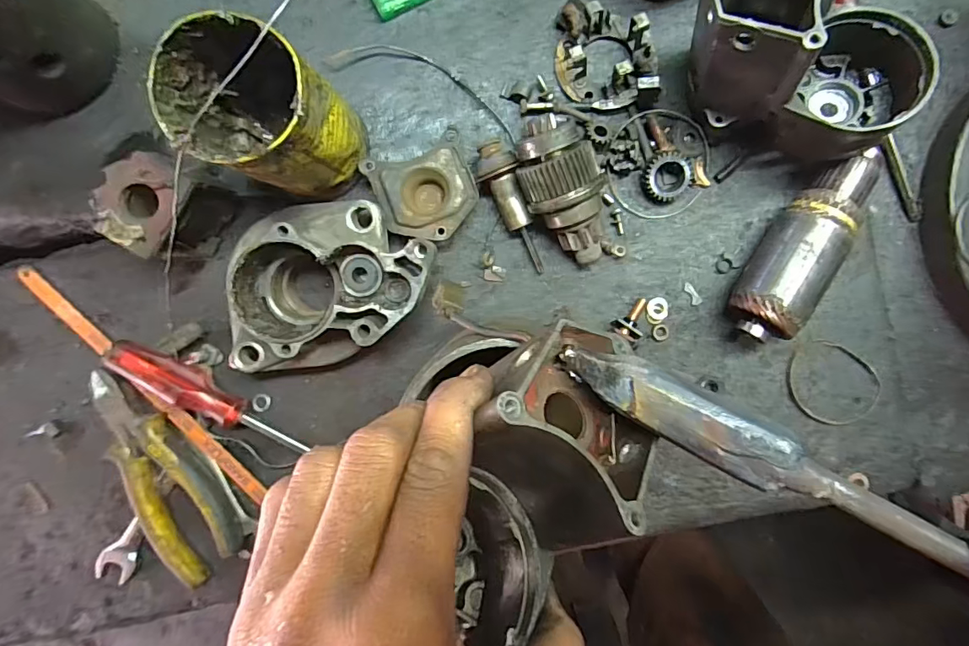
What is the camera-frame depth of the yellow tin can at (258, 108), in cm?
29.4
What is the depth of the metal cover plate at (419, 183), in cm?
34.2
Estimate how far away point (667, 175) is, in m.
0.350
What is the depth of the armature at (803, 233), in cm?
33.6
